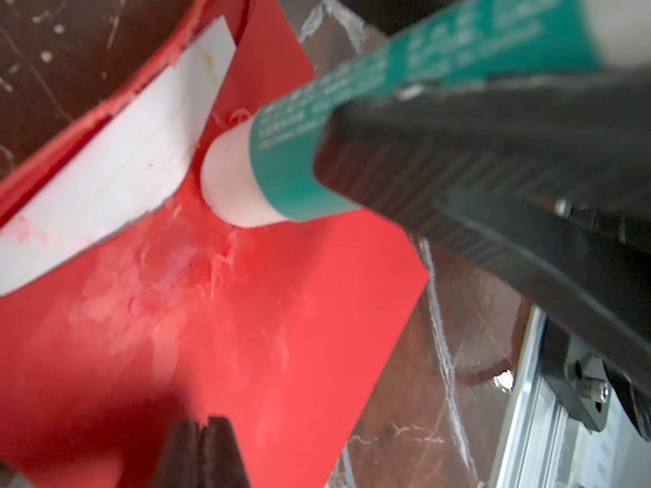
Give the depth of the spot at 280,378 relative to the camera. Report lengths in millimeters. 122 mm.
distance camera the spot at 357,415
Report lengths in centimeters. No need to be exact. 15 cm.
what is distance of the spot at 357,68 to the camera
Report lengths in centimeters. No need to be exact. 7 cm.
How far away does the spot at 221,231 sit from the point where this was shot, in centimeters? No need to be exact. 10 cm.
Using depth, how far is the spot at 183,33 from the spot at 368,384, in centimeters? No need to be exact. 11 cm.
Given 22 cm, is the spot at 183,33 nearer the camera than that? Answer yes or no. Yes.
